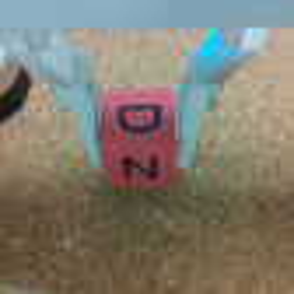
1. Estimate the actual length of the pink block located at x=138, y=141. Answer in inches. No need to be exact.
about 2 inches
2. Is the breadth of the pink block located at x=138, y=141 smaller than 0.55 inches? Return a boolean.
false
